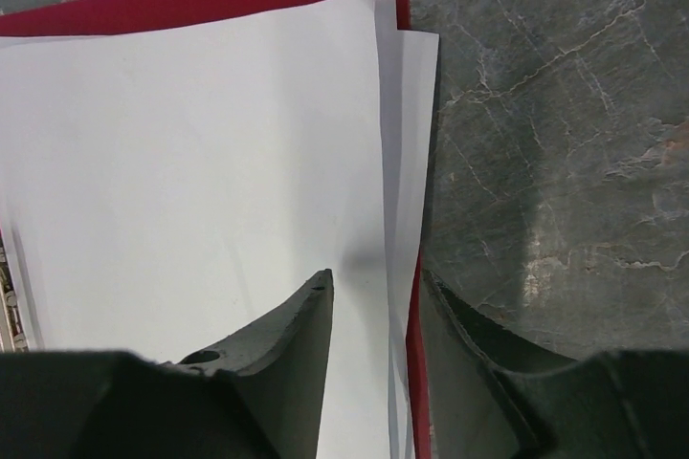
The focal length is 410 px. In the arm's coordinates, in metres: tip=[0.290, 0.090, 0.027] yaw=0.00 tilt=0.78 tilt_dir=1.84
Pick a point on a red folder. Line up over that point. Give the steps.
Red folder: pixel (92, 21)
Going straight down, the gripper lands at: (387, 267)
Gap right in the image ≈ -0.136 m
Gap up in the image ≈ 0.105 m
Image right, in the arm's axes = (cos(yaw), sin(yaw)) = (cos(0.00), sin(0.00)) = (1.000, 0.000)
Image up, in the arm's axes = (-sin(yaw), cos(yaw)) = (0.000, 1.000)
Move = gap right × image right + gap up × image up = -0.136 × (1.000, 0.000) + 0.105 × (0.000, 1.000) = (-0.136, 0.105) m
Target = tip + move = (0.290, 0.090) + (-0.136, 0.105) = (0.154, 0.195) m
Length of the move = √((-0.136)² + 0.105²) = 0.172 m
Lined up before the move (within 0.02 m)? 0.172 ≥ 0.02, so no
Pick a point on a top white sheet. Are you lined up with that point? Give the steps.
Top white sheet: pixel (182, 143)
Going straight down, the gripper lands at: (387, 267)
Gap right in the image ≈ -0.093 m
Gap up in the image ≈ 0.050 m
Image right, in the arm's axes = (cos(yaw), sin(yaw)) = (cos(0.00), sin(0.00)) = (1.000, 0.000)
Image up, in the arm's axes = (-sin(yaw), cos(yaw)) = (0.000, 1.000)
Move = gap right × image right + gap up × image up = -0.093 × (1.000, 0.000) + 0.050 × (0.000, 1.000) = (-0.093, 0.050) m
Target = tip + move = (0.290, 0.090) + (-0.093, 0.050) = (0.197, 0.140) m
Length of the move = √((-0.093)² + 0.050²) = 0.106 m
Lined up (within 0.02 m)? 0.106 ≥ 0.02, so no
